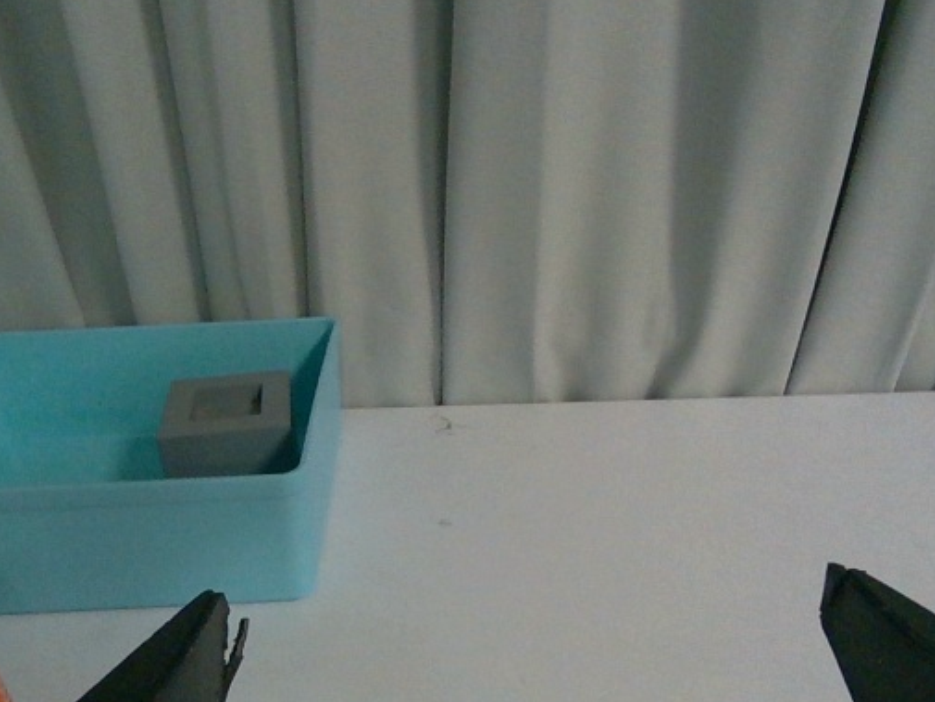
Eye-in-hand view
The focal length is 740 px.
Suppose a camera move to centre the gray cube at (x=224, y=423) is too small. Which side of centre will the gray cube at (x=224, y=423) still be on, right or left?
left

If the gripper's shell got scuffed by the gray cube at (x=224, y=423), which side, right or left in the camera's view, would the scuff least likely be on?
right

